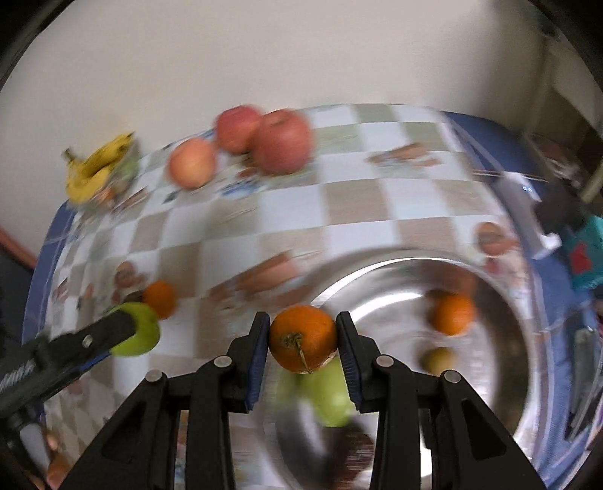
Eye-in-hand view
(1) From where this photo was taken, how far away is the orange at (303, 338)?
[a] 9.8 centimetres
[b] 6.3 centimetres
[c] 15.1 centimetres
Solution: [a]
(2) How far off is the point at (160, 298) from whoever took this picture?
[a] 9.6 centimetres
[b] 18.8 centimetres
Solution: [b]
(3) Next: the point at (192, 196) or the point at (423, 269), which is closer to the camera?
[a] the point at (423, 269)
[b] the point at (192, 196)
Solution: [a]
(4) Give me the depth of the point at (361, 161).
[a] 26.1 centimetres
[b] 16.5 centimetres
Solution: [a]
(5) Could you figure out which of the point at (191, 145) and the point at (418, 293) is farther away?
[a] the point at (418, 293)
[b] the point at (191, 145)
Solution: [b]
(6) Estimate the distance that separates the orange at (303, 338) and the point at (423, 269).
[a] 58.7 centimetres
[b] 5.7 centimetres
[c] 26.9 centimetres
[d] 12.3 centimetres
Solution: [d]
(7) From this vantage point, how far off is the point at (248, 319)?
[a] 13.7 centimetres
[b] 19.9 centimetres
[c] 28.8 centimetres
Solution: [b]
